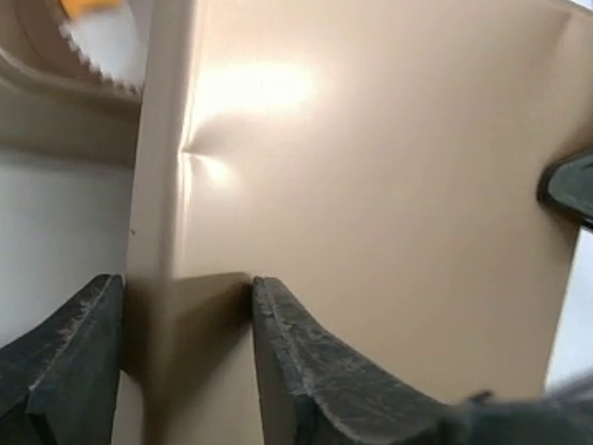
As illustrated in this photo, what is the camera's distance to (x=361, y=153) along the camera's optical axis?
0.553 feet

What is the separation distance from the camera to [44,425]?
74mm

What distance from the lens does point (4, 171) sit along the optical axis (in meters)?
0.20

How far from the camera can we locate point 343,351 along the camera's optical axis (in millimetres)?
101

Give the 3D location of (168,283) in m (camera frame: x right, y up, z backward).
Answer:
(-0.027, -0.013, -0.135)

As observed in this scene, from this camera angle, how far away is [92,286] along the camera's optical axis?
132 mm

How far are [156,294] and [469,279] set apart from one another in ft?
0.37

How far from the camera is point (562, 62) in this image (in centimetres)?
22.3

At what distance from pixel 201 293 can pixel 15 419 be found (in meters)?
0.07

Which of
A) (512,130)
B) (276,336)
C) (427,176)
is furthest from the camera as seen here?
(512,130)

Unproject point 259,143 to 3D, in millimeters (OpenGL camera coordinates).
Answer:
(-9, 18, -146)

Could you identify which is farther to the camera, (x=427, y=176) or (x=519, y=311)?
(x=519, y=311)

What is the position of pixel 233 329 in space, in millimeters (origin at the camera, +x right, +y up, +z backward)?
(-15, -24, -148)

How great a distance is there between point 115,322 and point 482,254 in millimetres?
129

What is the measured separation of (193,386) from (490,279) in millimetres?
117

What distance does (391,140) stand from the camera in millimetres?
176

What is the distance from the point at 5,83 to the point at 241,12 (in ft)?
0.22

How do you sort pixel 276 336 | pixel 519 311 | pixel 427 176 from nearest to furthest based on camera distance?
1. pixel 276 336
2. pixel 427 176
3. pixel 519 311

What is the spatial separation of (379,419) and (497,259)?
160 millimetres

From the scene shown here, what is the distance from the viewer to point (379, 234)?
7.05 inches

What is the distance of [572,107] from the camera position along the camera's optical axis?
0.23m

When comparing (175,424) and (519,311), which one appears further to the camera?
(519,311)

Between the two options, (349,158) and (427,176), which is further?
(427,176)
